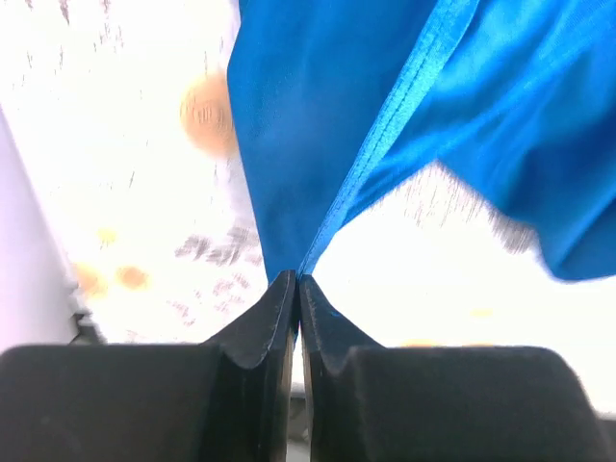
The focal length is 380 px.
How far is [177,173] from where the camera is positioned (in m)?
0.23

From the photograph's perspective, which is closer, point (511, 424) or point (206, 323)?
point (511, 424)

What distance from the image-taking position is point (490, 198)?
21.1cm

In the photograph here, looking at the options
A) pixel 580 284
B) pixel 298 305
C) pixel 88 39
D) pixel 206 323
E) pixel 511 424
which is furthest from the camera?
pixel 206 323

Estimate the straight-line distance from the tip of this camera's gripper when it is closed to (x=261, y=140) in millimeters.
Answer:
88

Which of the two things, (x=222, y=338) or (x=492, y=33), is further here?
(x=492, y=33)

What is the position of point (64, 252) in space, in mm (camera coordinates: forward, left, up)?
(292, 185, -14)

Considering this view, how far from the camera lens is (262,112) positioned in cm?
19.5

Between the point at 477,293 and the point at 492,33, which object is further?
the point at 477,293

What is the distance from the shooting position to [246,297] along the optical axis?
0.899 feet

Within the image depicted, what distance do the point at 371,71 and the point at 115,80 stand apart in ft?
0.44

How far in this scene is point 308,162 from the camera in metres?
0.20

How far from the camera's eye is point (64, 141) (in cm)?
22.2

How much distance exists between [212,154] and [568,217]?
0.649ft

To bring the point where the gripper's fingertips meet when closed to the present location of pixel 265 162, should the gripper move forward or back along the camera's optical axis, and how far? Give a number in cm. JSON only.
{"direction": "forward", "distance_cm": 5.5}

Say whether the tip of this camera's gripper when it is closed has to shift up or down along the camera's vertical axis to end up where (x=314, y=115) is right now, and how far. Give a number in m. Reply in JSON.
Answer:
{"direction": "up", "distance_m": 0.079}

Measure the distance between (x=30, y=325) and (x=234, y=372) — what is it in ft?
1.12

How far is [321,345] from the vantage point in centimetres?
7.8

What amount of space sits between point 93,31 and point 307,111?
0.378 feet

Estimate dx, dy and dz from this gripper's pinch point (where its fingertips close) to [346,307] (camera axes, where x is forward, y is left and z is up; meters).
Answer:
(0.119, -0.034, -0.034)

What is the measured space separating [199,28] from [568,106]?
0.18 meters

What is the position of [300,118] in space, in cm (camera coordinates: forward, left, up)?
(19.4, 0.0, 5.9)

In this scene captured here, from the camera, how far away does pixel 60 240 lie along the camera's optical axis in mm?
279

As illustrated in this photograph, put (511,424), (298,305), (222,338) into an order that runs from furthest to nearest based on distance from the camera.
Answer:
1. (298,305)
2. (222,338)
3. (511,424)

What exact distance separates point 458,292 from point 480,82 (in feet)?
0.44

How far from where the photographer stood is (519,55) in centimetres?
17.1

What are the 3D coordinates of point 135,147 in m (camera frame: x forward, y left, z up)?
(0.220, 0.097, 0.051)
